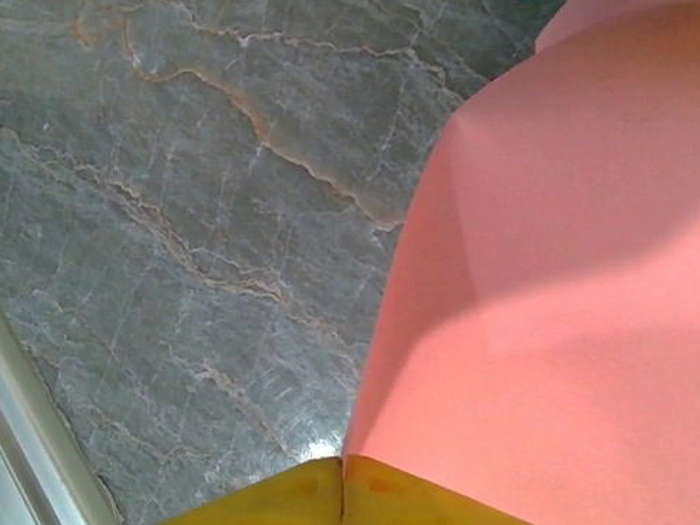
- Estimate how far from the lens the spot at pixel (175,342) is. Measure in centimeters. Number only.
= 16.0
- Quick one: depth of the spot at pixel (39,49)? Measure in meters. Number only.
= 0.193
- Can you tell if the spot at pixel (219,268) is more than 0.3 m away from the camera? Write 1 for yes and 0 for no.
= 0
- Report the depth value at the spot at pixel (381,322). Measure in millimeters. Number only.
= 134
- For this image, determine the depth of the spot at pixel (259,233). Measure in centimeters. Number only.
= 15.1
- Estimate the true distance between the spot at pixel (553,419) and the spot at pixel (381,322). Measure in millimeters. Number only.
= 44
